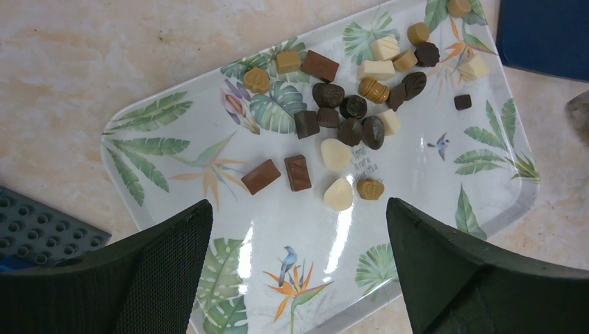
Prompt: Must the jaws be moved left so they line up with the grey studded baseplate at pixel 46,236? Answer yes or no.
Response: Yes.

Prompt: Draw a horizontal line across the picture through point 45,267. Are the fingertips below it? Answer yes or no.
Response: No.

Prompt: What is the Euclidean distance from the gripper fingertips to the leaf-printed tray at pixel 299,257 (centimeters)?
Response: 19.6 centimeters.

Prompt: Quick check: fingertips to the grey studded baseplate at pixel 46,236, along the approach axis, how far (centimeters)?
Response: 4.5 centimeters.

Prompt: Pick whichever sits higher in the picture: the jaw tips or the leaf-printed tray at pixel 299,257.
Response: The jaw tips.

